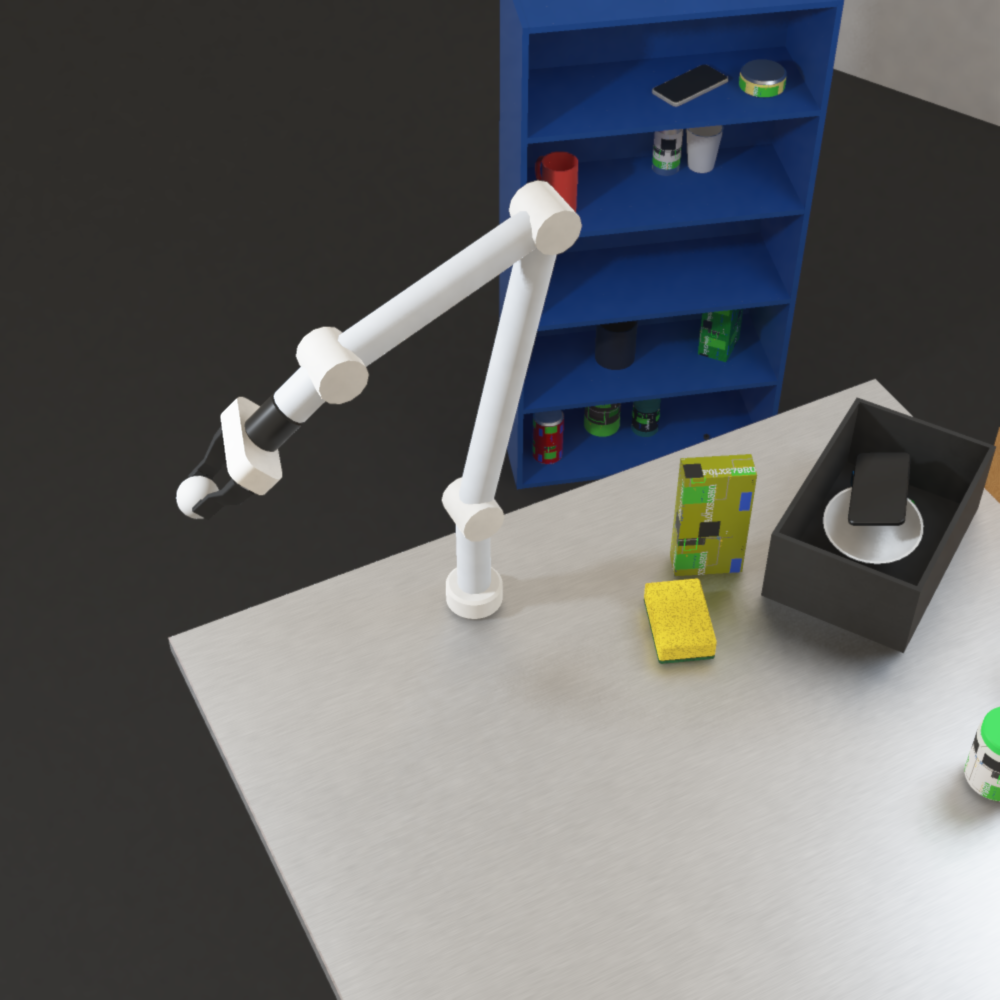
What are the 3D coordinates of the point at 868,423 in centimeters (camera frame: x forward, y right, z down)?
(234.1, 51.5, -10.7)

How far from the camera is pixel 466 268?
179.5 cm

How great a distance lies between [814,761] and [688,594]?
280mm

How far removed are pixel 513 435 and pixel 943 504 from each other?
54.49 inches

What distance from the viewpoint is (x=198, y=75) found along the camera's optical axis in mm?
4805

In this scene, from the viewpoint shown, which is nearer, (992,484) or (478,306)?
(992,484)

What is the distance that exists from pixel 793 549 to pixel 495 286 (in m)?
2.107

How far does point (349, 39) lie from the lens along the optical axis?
494.4 cm

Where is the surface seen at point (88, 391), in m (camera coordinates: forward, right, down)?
(3.861, -0.948, -0.250)

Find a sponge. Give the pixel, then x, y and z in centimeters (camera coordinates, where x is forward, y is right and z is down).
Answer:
[679, 621], at (216.0, 23.1, 15.7)

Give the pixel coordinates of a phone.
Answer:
(880,489)

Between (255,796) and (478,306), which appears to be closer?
(255,796)

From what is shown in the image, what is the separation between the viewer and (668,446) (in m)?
3.718

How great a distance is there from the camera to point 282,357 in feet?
12.942

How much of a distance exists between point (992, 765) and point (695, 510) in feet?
1.592

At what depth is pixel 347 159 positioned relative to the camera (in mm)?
4513

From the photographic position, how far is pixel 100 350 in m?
3.962

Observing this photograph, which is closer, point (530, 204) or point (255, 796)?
point (530, 204)

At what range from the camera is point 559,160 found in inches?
125.25
